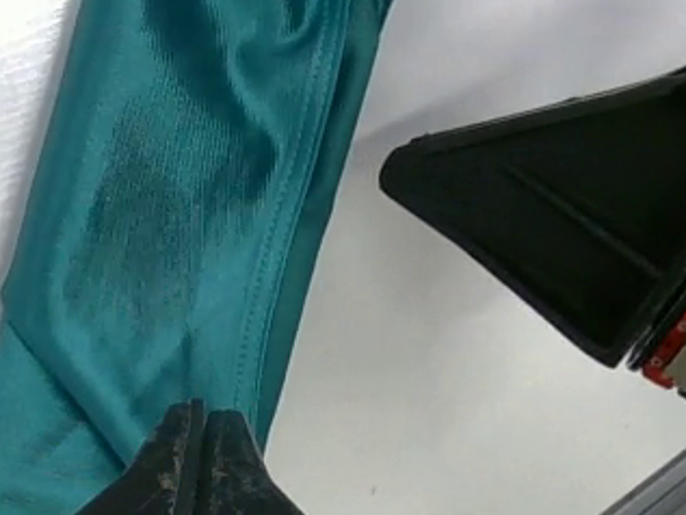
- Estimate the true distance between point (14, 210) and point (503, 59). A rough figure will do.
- around 18 cm
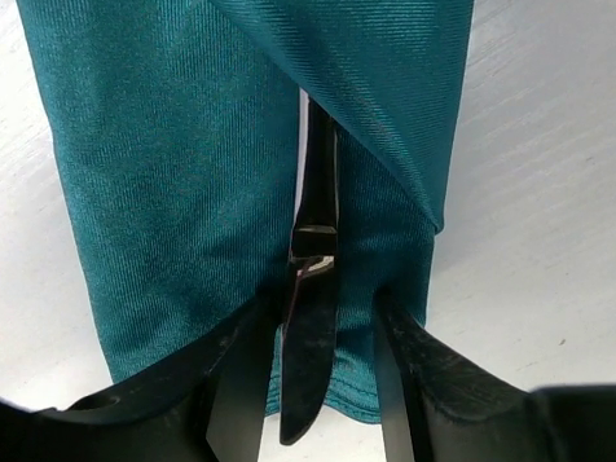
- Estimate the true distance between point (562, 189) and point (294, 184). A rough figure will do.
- around 7 cm
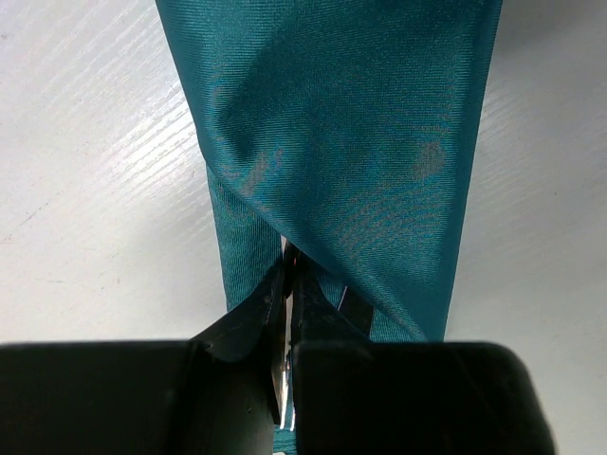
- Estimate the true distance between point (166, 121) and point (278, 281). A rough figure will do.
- around 7 cm
